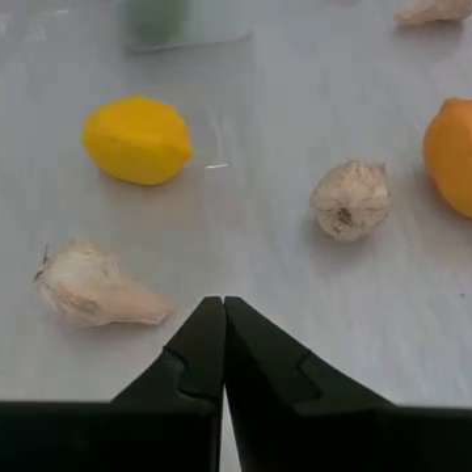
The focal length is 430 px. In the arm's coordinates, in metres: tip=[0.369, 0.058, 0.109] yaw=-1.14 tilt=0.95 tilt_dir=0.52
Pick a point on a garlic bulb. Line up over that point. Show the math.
Garlic bulb: pixel (97, 285)
Where the gripper would land: (236, 406)
Offset right in the image ≈ -0.061 m
Offset up in the image ≈ 0.048 m
Image right, in the arm's axes = (cos(yaw), sin(yaw)) = (cos(-1.14), sin(-1.14)) = (0.418, -0.909)
Image up, in the arm's axes = (-sin(yaw), cos(yaw)) = (0.909, 0.418)
Move = offset right × image right + offset up × image up = -0.061 × (0.418, -0.909) + 0.048 × (0.909, 0.418) = (0.018, 0.076) m
Target = tip + move = (0.369, 0.058) + (0.018, 0.076) = (0.387, 0.134) m
Length of the move = √(0.018² + 0.076²) = 0.078 m
Lined up to begin with (within 0.02 m)? 0.078 ≥ 0.02, so no
